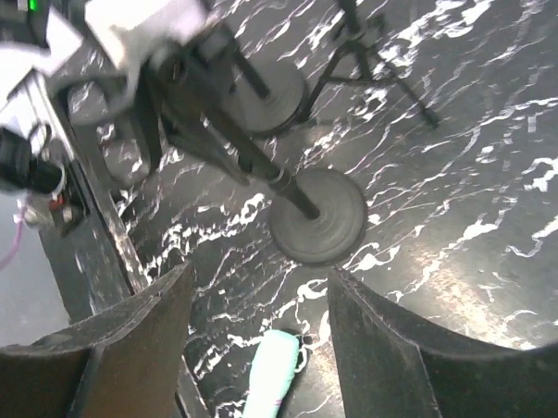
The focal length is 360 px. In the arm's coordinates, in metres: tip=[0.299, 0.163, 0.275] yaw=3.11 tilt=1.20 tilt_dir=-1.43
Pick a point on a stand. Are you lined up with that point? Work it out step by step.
Stand: at (353, 39)
Spot straight below the gripper: (360, 313)
Gap right in the picture ≈ 0.028 m
Gap up in the picture ≈ 0.251 m
Picture right, in the arm's axes = (cos(yaw), sin(yaw)) = (cos(3.11), sin(3.11)) = (-1.000, 0.032)
Picture up, in the arm's axes = (-sin(yaw), cos(yaw)) = (-0.032, -1.000)
Move = gap right × picture right + gap up × picture up = 0.028 × (-1.000, 0.032) + 0.251 × (-0.032, -1.000) = (-0.036, -0.250) m
Goal = tip + move = (0.299, 0.163) + (-0.036, -0.250) = (0.263, -0.087) m
Length of the move = √((-0.036)² + (-0.250)²) = 0.253 m
Lined up (within 0.02 m)? 0.253 ≥ 0.02, so no
